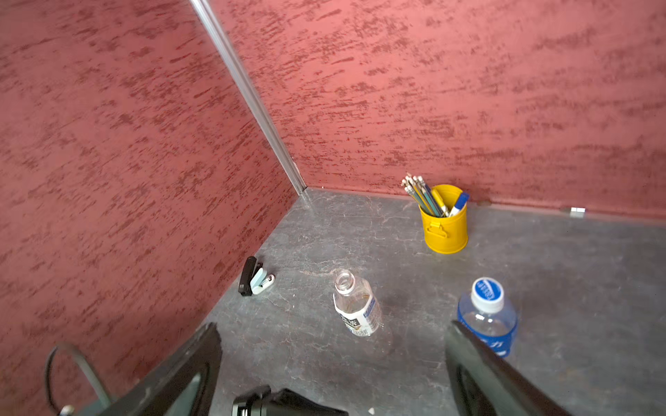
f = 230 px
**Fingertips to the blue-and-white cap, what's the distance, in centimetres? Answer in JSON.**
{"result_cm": 24.6}

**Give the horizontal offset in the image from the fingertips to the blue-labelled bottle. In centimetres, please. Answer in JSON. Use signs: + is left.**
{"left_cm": -18.4}

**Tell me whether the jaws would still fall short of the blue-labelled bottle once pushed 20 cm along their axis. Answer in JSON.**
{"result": false}

